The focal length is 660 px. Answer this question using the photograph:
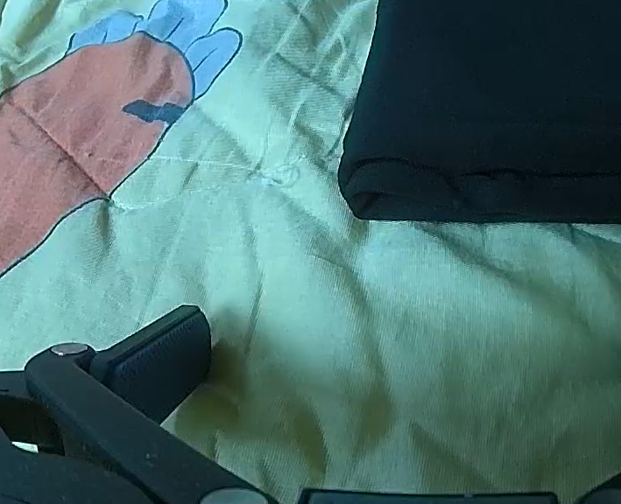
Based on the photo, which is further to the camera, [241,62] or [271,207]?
[241,62]

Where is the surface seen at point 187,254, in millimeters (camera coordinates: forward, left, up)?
(181, 34, -1)

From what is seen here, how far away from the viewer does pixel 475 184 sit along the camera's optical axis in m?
0.169

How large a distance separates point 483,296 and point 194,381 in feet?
0.237

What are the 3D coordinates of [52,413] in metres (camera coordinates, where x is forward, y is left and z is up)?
(0.090, 0.038, -0.024)

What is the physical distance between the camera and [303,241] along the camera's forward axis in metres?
0.178

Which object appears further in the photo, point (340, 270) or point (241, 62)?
point (241, 62)

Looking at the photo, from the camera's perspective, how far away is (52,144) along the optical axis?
0.226 meters

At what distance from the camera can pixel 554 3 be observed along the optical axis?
0.721ft

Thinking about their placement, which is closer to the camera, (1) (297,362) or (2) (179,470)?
(2) (179,470)

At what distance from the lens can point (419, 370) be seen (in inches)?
5.79

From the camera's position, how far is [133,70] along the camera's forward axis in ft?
0.829

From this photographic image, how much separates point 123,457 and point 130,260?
11.2 centimetres

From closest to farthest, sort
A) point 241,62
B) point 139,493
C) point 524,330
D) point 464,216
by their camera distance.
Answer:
point 139,493 → point 524,330 → point 464,216 → point 241,62

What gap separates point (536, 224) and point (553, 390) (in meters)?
0.053

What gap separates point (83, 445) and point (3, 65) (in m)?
0.244

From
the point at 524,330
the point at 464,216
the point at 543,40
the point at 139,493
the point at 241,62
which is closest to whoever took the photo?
the point at 139,493

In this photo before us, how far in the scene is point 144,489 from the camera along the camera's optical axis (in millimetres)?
71

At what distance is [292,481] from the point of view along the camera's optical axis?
131mm

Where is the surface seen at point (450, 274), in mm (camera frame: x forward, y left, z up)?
(165, -35, -6)

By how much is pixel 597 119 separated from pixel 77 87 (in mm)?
196

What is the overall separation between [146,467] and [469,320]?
3.90 inches

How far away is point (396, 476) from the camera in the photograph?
13.0cm
